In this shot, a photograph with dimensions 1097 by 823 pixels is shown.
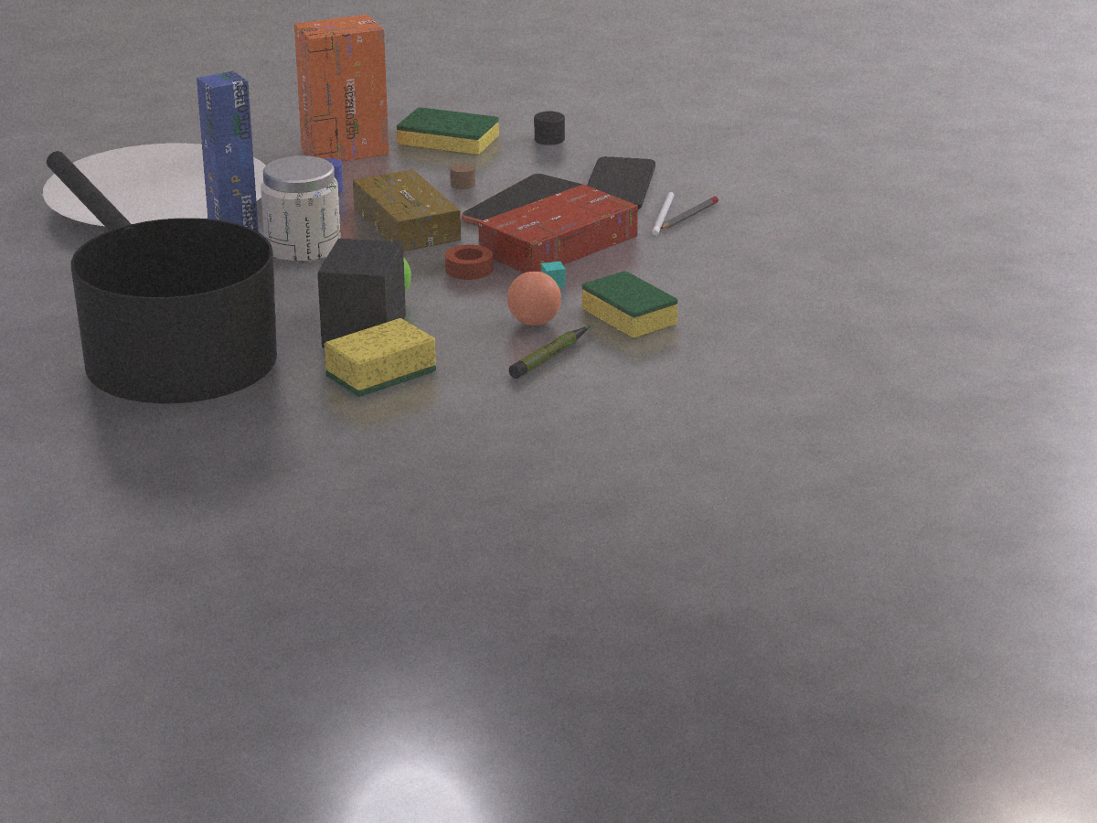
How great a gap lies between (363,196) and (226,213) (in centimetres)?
18.1

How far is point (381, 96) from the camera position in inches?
111.26

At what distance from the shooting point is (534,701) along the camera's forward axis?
181.3 cm

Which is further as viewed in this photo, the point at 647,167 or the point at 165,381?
the point at 647,167

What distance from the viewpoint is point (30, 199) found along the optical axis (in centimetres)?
274.0

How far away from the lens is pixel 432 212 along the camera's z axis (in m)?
2.599

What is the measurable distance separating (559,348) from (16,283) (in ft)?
2.046

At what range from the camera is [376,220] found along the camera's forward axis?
2.643 meters

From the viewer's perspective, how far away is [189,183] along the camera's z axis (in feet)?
9.097

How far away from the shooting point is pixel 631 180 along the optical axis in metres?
2.762

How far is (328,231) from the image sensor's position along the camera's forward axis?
2562mm

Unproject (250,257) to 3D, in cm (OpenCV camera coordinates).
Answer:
(-30.8, -15.9, 237.7)

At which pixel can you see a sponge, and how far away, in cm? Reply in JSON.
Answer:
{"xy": [379, 357], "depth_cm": 227.6}

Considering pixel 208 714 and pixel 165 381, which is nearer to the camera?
pixel 208 714

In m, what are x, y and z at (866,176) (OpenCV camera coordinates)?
(0.385, -0.285, 2.793)

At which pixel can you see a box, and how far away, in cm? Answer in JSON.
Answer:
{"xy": [342, 88], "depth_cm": 280.2}

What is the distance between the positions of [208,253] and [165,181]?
0.407m

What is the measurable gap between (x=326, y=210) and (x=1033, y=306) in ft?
2.545

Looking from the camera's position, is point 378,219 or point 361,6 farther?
point 361,6
